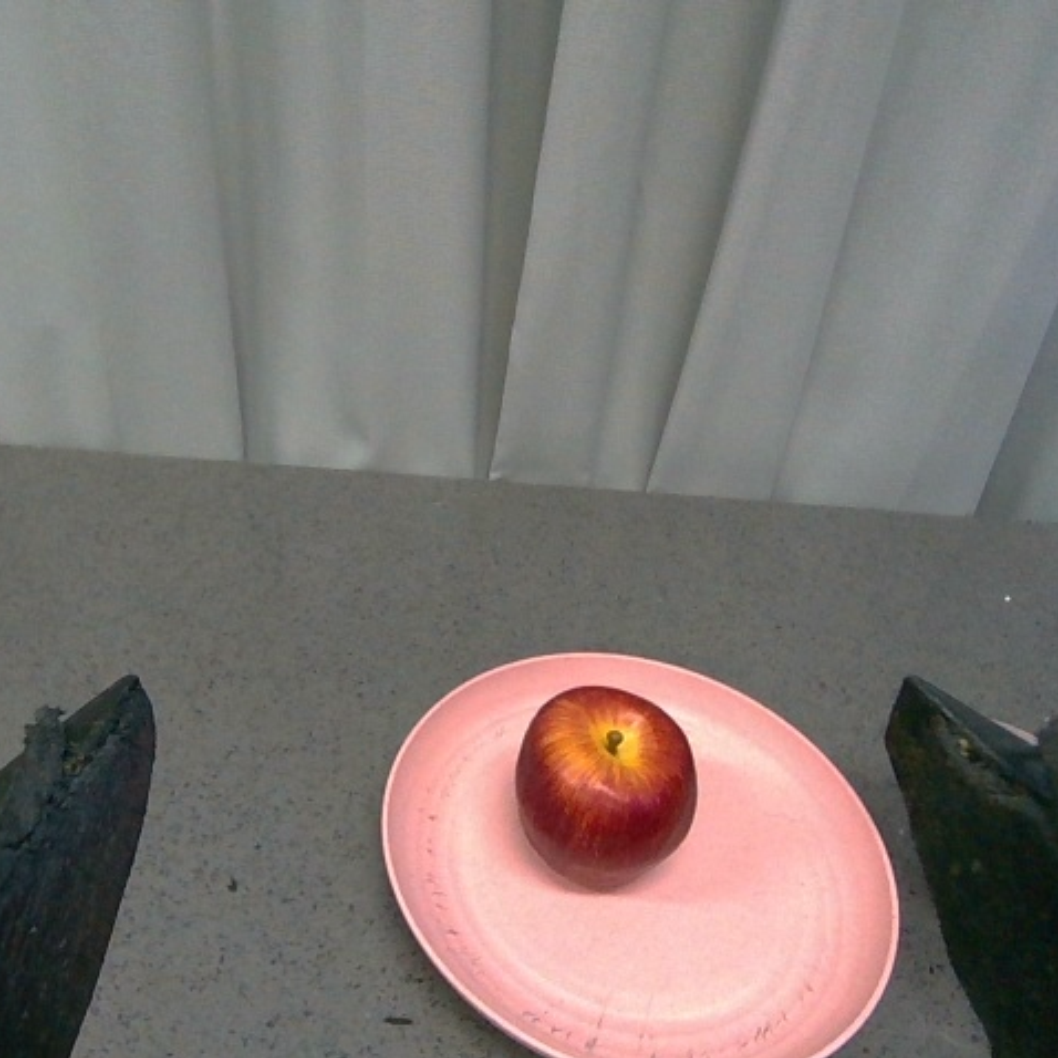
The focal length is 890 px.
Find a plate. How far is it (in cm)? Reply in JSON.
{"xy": [749, 950], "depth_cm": 37.2}
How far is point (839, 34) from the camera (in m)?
0.53
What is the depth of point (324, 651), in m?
0.53
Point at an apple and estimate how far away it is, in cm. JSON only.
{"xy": [605, 769], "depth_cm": 36.4}
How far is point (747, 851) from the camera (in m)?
0.42
